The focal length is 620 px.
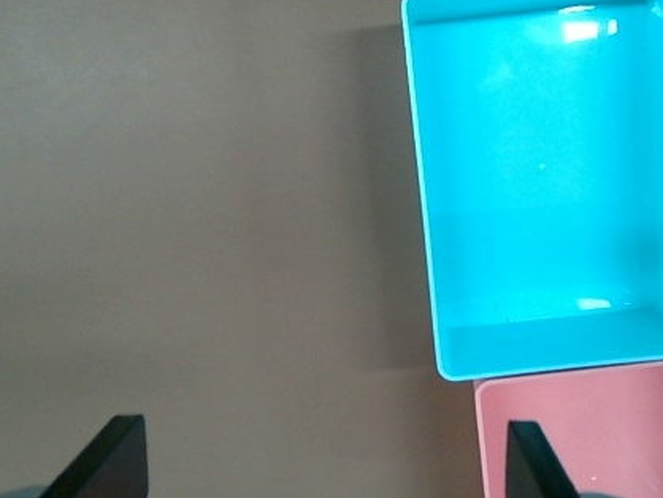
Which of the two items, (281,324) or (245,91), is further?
(281,324)

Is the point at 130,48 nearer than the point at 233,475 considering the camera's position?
Yes

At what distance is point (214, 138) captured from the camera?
0.591 meters

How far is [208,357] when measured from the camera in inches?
25.05

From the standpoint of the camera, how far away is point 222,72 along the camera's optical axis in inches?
22.72

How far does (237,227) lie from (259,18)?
0.655 feet

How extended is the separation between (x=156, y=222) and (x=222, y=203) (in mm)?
69

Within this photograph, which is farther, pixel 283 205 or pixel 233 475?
pixel 233 475

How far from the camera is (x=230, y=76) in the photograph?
1.894 feet

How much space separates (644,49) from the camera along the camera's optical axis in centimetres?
54.1

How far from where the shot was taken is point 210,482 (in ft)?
2.180

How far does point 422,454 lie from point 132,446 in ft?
1.760

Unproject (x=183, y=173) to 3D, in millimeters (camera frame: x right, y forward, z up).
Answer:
(-143, 600, 73)

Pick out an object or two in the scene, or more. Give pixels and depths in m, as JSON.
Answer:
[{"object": "blue bin", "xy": [567, 168], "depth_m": 0.569}]

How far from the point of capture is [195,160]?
0.597m

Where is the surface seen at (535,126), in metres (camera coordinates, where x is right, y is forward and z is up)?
(0.193, 0.564, 0.116)

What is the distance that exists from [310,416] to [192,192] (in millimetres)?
255

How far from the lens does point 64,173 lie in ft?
1.999
